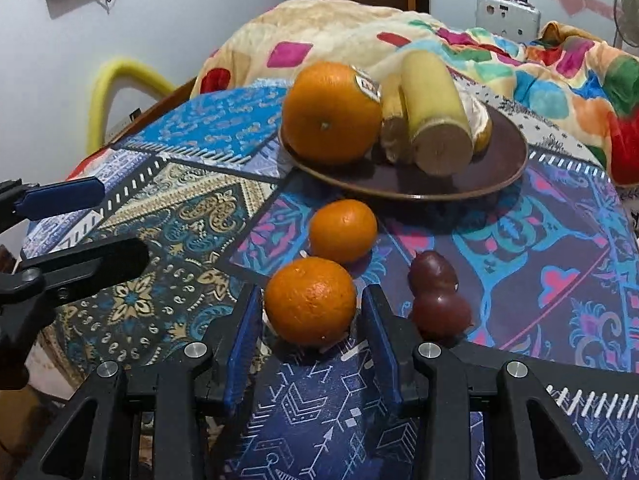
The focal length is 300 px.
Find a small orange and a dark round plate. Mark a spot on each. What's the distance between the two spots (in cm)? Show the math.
Small orange: pixel (311, 294), depth ~ 10.4 cm
Dark round plate: pixel (495, 169), depth ~ 17.4 cm
Gap across the image ~ 13.9 cm
Depth gap = 17.4 - 10.4 = 7.0 cm
Total distance = sqrt(gap across the image**2 + depth gap**2) = sqrt(13.9**2 + 7.0**2) = 15.6 cm
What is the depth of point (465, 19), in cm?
141.5
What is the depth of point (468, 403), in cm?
5.4
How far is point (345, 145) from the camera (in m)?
0.169
